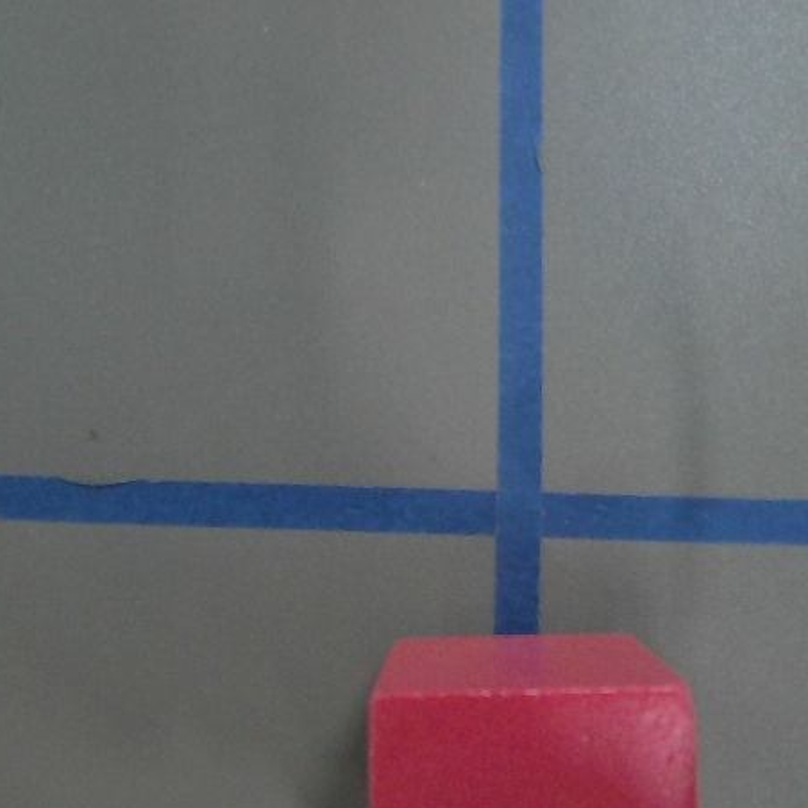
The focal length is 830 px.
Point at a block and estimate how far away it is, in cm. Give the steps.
Pixel: (546, 746)
Opposite edges: (370, 746), (696, 746)
Size in pixels = 696 − 370 = 326 px
True size ≈ 5.0 cm
Depth = focal length × true size / size in pixels = 830 × 5.0 / 326 = 12.7 cm
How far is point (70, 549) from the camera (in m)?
0.186
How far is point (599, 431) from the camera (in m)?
0.187
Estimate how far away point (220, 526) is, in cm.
18.6
